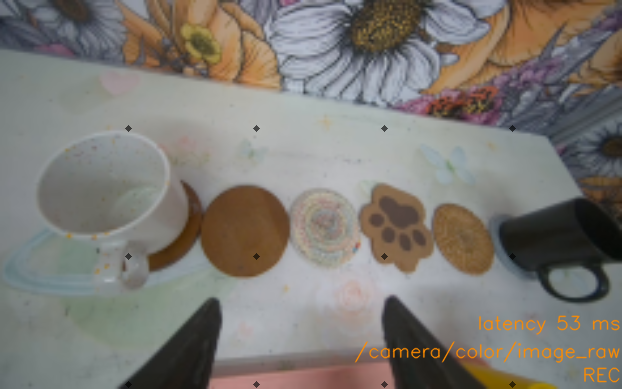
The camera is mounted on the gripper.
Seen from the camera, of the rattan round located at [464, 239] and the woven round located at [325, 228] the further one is the rattan round.
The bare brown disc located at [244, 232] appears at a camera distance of 272 millimetres.
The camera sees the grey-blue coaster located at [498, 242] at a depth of 359 millimetres.
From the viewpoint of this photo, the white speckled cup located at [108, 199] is 233 millimetres away.
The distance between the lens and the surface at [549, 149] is 517 millimetres.
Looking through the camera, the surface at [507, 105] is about 490 millimetres away.
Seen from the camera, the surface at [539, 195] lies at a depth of 440 millimetres.
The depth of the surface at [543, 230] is 307 millimetres.
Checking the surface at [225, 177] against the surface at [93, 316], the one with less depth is the surface at [93, 316].
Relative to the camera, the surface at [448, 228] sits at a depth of 352 millimetres.
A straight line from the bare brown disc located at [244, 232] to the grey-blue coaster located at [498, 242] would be 406 millimetres long.
